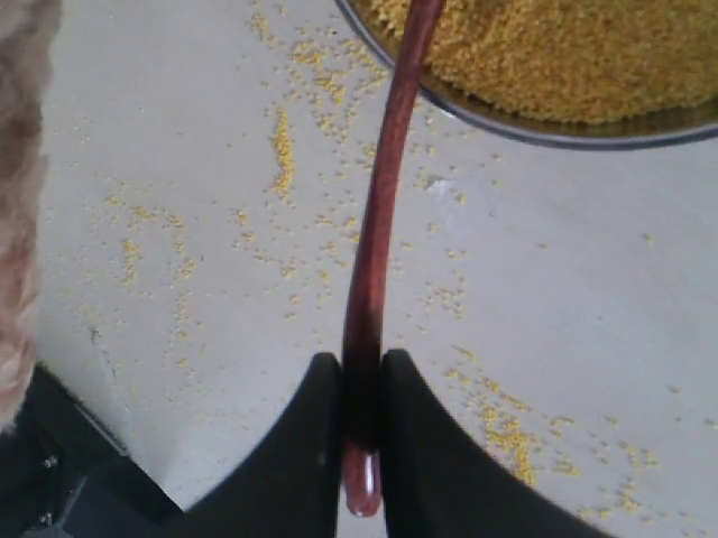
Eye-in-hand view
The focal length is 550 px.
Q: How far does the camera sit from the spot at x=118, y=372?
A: 37.1 cm
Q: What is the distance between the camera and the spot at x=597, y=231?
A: 18.0 cm
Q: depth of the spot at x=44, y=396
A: 41.1 cm
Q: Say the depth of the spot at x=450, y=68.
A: 13.5 cm
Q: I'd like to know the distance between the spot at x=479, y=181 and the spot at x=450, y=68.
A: 6.8 cm
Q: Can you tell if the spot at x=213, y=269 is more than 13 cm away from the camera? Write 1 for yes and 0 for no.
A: 1
